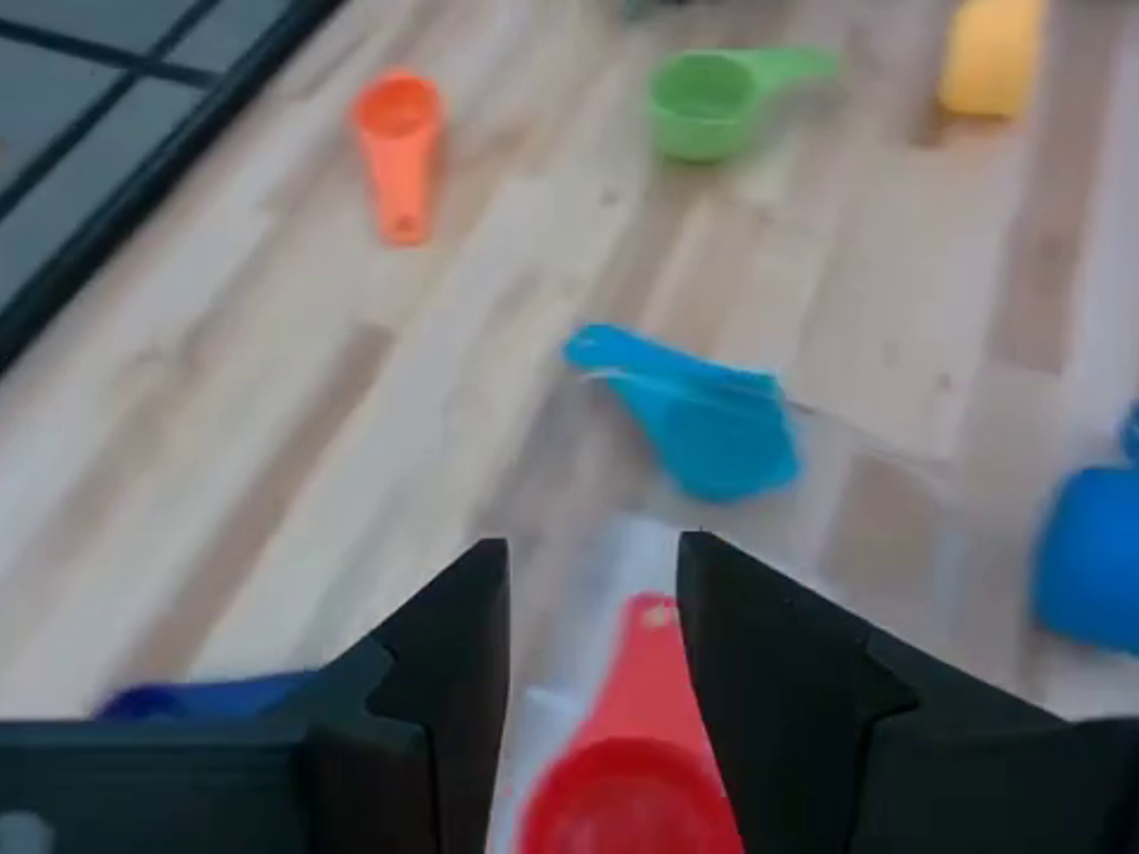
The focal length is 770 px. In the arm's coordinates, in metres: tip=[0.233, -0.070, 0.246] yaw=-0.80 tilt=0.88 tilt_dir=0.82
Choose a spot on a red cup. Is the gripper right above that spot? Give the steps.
Red cup: pixel (632, 798)
Spot straight below the gripper: (581, 778)
Error right in the image: about 0.021 m
Error up in the image: about -0.007 m
Image right, in the arm's axes = (cos(yaw), sin(yaw)) = (cos(-0.80), sin(-0.80)) = (0.697, -0.717)
Image up, in the arm's axes = (-sin(yaw), cos(yaw)) = (0.717, 0.697)
Move = error right * image right + error up * image up = 0.021 * (0.697, -0.717) + (-0.007) * (0.717, 0.697) = (0.010, -0.020) m
Target = tip + move = (0.233, -0.070) + (0.010, -0.020) = (0.243, -0.090) m
Distance to move = sqrt(0.010^2 + (-0.020)^2) = 0.022 m
Lined up (within 0.02 m)? 0.022 >= 0.02, so no
